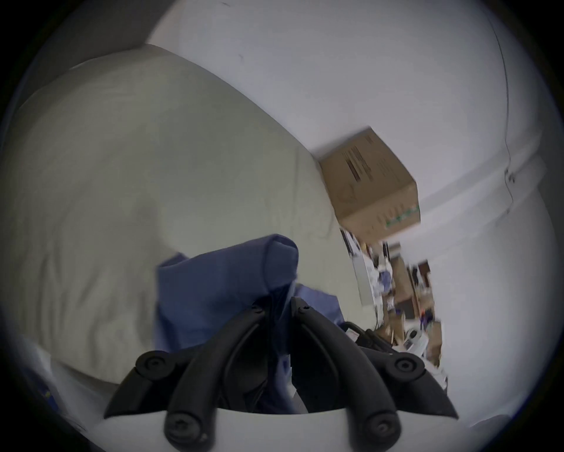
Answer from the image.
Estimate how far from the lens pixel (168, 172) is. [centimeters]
27.9 centimeters.
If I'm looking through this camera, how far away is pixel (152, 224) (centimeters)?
22.4 centimeters.
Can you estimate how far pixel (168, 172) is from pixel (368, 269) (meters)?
0.928 meters.
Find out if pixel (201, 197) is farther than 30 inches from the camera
No.
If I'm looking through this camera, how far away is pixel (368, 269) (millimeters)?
797 millimeters.
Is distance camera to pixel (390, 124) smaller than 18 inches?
No.
